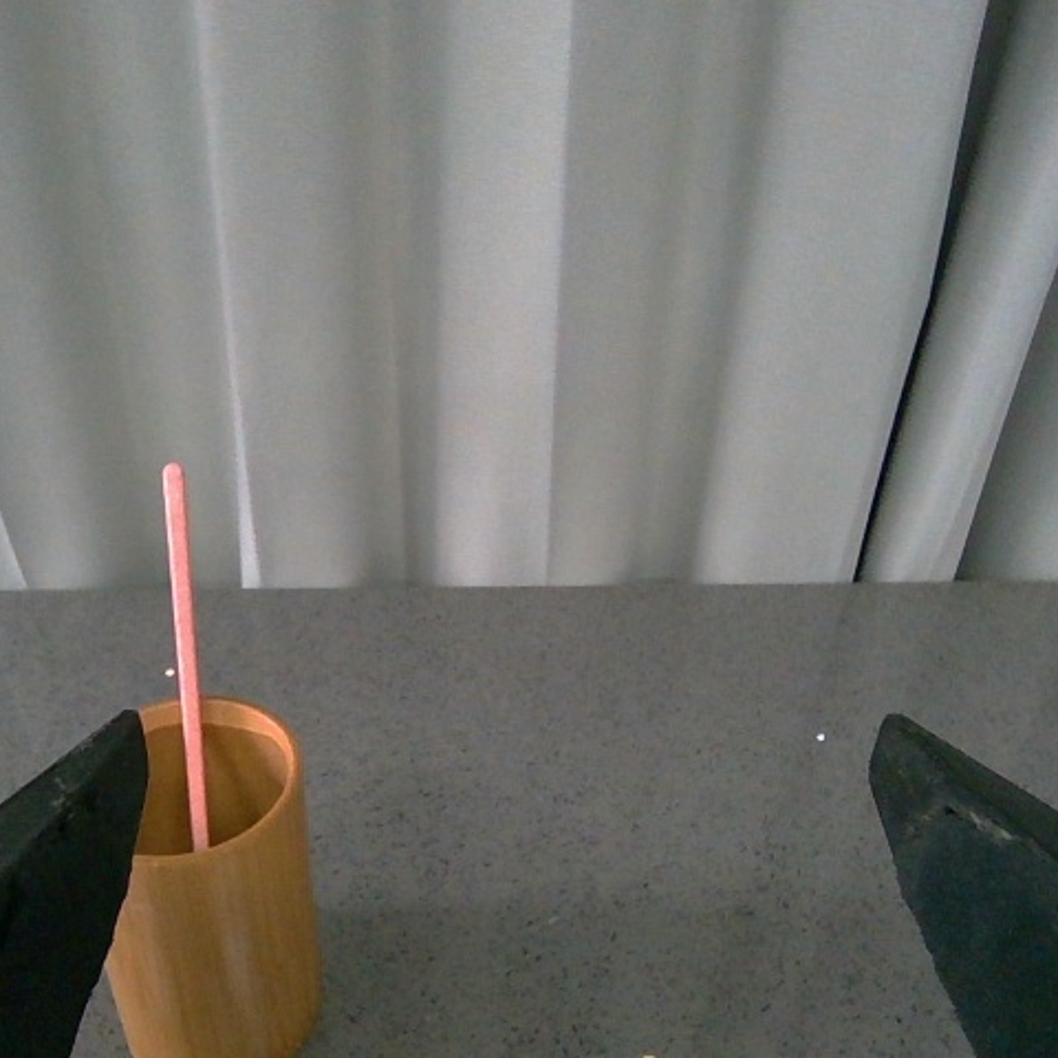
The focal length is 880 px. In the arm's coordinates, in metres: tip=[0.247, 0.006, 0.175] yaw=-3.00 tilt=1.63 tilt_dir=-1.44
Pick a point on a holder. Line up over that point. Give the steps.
Holder: pixel (217, 880)
Going straight down, the gripper lands: below the picture
Gap right in the picture ≈ -0.075 m
Gap up in the picture ≈ 0.118 m
Picture right, in the arm's axes = (cos(yaw), sin(yaw)) = (cos(-3.00), sin(-3.00)) = (-0.990, -0.141)
Picture up, in the arm's axes = (-sin(yaw), cos(yaw)) = (0.141, -0.990)
Move = gap right × picture right + gap up × picture up = -0.075 × (-0.990, -0.141) + 0.118 × (0.141, -0.990) = (0.091, -0.106) m
Target = tip + move = (0.247, 0.006) + (0.091, -0.106) = (0.338, -0.100) m
Distance to move = √(0.091² + (-0.106)²) = 0.140 m
Lined up before moving (within 0.02 m)? 0.140 ≥ 0.02, so no
